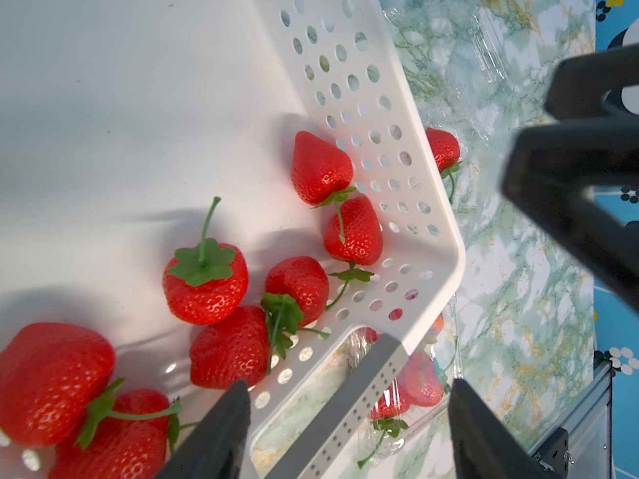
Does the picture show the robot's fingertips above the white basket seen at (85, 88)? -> no
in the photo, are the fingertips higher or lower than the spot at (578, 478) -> higher
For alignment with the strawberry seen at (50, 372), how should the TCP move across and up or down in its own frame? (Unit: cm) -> left: 11.7, down: 2.4
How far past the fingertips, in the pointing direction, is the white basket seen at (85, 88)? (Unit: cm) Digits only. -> 9.8
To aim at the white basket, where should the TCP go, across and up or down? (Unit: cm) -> left: 12.0, up: 6.8
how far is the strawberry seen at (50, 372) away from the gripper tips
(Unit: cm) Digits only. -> 12.2
